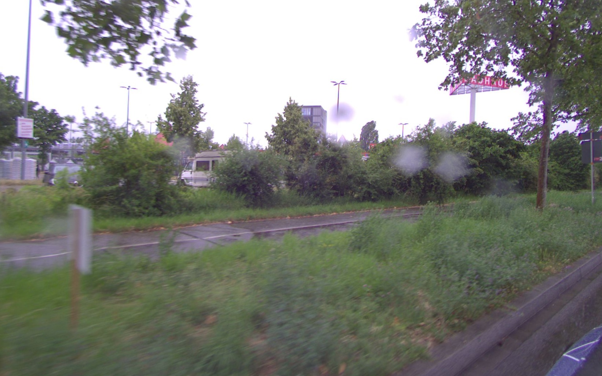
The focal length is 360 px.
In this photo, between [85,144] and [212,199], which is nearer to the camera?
[85,144]

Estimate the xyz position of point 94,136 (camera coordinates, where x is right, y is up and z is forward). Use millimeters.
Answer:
(-6178, 1489, 10534)

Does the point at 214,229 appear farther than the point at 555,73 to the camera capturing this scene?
No

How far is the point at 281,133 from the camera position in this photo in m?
23.9

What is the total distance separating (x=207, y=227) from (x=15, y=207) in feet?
14.7

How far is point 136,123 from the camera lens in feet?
34.8

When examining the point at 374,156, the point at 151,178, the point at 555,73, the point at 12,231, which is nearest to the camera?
the point at 12,231

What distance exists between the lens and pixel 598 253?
7083 mm

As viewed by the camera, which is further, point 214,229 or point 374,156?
point 374,156

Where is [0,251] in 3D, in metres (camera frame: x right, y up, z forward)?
(-5.38, -1.09, 6.30)

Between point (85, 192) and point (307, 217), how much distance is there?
6811 mm

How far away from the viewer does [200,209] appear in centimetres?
1132

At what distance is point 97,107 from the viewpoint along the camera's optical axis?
34.1ft

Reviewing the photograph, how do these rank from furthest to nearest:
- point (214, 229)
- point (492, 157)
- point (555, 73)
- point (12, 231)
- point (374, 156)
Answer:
point (492, 157) → point (374, 156) → point (555, 73) → point (214, 229) → point (12, 231)

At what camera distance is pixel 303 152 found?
612 inches

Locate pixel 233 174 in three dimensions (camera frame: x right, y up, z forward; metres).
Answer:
(-2.44, 0.46, 12.95)

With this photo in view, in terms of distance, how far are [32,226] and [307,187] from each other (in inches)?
375

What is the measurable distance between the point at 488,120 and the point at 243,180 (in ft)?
68.6

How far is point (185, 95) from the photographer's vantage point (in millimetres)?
19315

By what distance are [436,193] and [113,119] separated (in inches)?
618

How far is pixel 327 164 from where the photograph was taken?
15402 mm

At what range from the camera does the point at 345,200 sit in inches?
636

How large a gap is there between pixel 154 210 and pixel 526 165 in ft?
101
